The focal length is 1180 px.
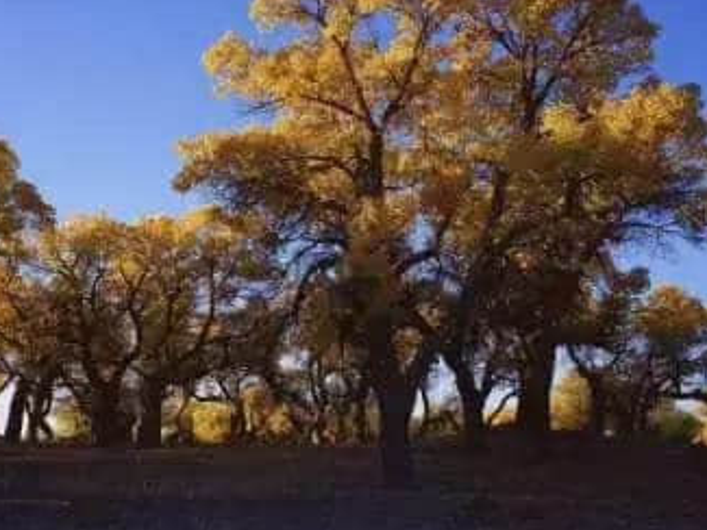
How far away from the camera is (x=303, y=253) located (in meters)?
26.6

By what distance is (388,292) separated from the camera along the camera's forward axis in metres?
24.6

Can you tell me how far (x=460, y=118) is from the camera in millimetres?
28293

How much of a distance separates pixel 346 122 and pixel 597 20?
21.5 ft

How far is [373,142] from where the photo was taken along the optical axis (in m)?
27.0

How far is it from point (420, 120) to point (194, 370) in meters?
23.5

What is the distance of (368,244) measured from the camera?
2469 centimetres

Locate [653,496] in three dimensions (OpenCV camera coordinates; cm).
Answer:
(643, 499, 2636)

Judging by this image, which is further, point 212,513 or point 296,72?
point 296,72

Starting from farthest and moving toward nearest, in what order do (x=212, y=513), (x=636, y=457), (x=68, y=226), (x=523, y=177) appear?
(x=68, y=226) > (x=636, y=457) > (x=523, y=177) > (x=212, y=513)

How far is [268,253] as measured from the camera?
1077 inches

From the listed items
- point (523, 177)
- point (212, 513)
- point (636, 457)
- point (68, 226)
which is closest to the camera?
point (212, 513)

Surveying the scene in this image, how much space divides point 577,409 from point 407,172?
156ft

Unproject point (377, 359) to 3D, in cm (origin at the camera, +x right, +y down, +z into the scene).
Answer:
(51, 208, 2616)

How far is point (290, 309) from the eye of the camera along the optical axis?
2748 centimetres

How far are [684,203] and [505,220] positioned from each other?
4.04 metres

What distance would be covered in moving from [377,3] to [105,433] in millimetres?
27301

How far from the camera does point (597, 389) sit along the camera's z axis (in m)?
42.6

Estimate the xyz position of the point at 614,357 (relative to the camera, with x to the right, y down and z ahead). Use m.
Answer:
(10.34, 3.67, 48.47)

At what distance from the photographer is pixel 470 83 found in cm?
2893

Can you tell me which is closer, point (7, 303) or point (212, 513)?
point (212, 513)

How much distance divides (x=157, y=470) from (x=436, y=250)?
9500mm

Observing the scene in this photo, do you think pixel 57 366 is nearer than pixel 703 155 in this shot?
No
